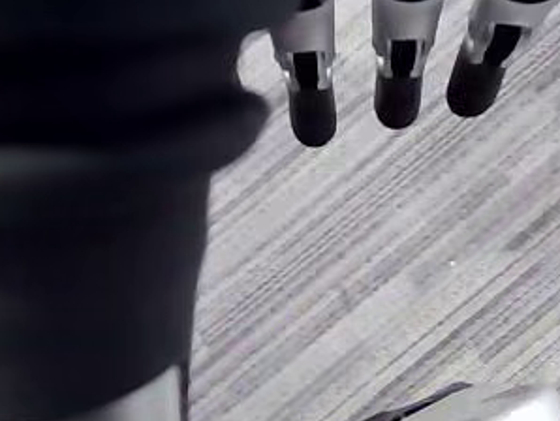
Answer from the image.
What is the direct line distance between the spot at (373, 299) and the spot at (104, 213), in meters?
Somewhere around 0.619 meters.
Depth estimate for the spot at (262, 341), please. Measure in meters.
I'd say 0.678 meters.
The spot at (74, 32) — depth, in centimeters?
Around 5.7 centimeters.
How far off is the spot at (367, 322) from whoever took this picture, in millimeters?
Somewhere near 652 millimeters.
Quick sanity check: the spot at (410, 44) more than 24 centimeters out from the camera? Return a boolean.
false
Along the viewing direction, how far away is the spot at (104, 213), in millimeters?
Around 63 millimeters.
